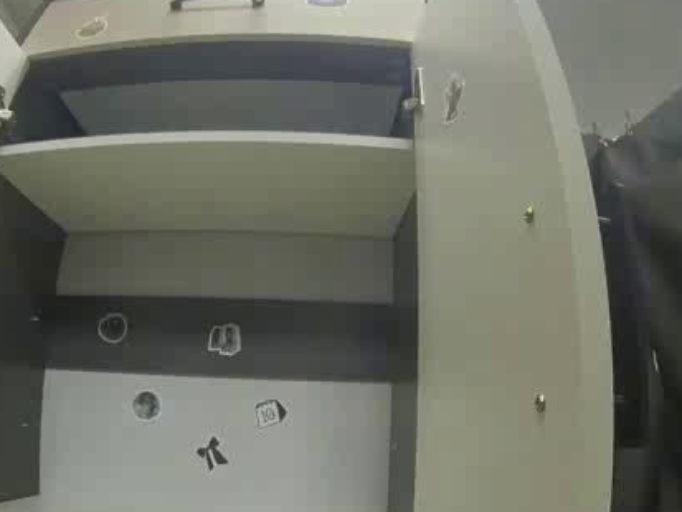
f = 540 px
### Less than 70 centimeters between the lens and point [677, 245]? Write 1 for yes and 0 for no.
0

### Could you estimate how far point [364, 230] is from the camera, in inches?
29.0 inches, roughly.

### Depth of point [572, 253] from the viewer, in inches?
I'd say 7.5 inches.

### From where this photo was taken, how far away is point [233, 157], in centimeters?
The depth is 55.6 centimeters.

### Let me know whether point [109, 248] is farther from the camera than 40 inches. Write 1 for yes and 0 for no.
0

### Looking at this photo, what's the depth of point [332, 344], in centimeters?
Roughly 68.4 centimeters from the viewpoint.

